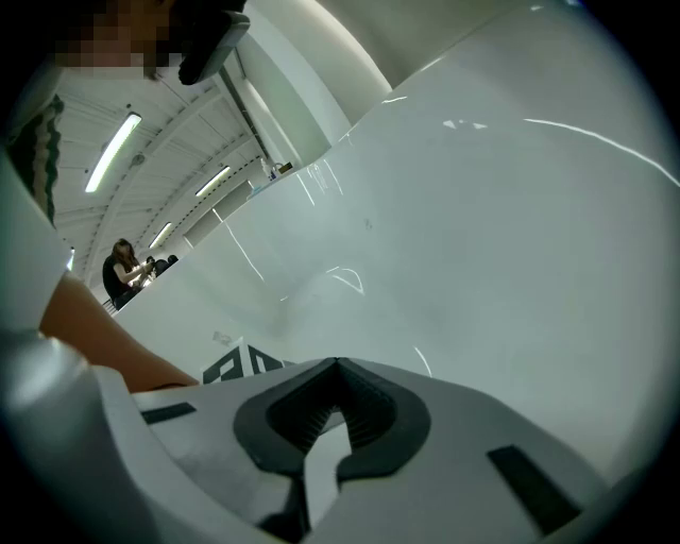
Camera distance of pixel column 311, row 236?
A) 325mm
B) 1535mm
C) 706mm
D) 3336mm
C
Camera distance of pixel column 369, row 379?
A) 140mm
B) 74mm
B
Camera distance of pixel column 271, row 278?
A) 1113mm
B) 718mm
B
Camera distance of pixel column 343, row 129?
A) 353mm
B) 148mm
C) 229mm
A
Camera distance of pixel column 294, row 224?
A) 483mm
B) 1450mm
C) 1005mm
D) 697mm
D
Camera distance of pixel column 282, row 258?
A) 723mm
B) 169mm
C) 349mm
A
